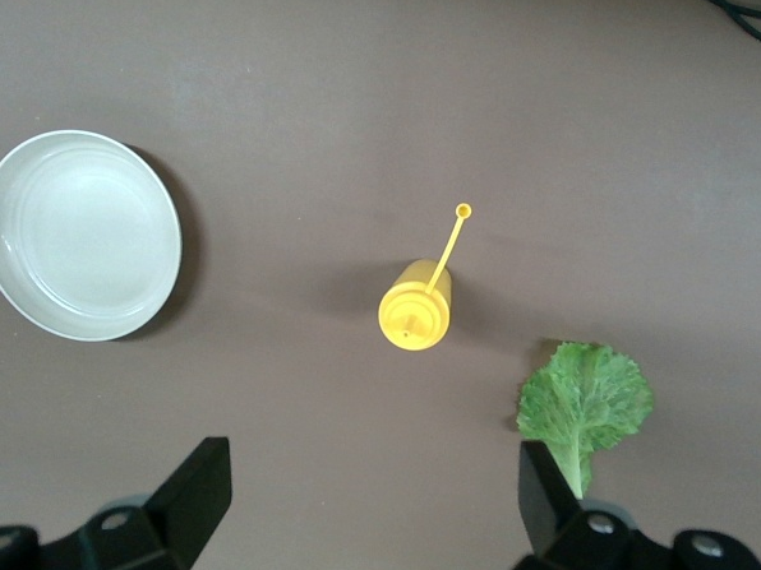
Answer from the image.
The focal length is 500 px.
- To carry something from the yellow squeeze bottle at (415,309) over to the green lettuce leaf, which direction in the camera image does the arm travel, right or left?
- Right
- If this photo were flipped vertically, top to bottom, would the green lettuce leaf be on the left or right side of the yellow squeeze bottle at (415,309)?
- Right
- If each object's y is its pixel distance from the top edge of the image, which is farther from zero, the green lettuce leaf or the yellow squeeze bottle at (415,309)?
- The green lettuce leaf
